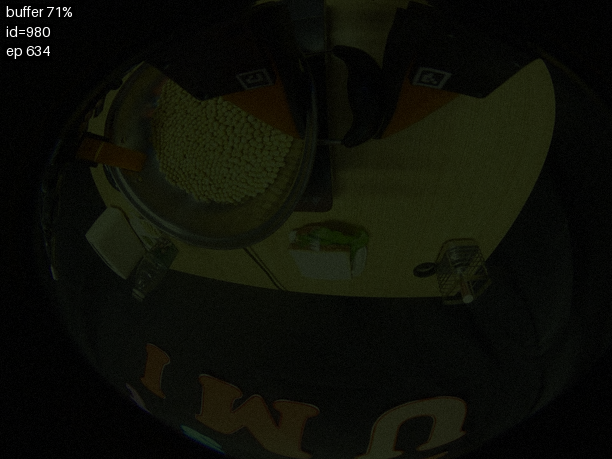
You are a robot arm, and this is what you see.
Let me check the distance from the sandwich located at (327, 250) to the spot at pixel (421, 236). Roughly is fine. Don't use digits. One hundred sixty-six millimetres.
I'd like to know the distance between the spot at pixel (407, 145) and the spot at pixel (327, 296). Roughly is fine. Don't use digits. Four hundred seventy-four millimetres.
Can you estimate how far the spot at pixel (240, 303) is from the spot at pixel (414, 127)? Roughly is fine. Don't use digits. Six hundred twenty-six millimetres.
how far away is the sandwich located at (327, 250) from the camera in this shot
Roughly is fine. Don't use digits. Three hundred twenty-four millimetres.
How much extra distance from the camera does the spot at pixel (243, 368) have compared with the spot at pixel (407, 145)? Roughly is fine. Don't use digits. One hundred seventy-nine millimetres.
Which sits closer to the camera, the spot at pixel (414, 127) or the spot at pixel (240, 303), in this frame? The spot at pixel (414, 127).
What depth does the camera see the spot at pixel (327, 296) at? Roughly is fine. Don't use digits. Five hundred forty-two millimetres.
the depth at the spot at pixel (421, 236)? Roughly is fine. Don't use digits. Three hundred eight millimetres.
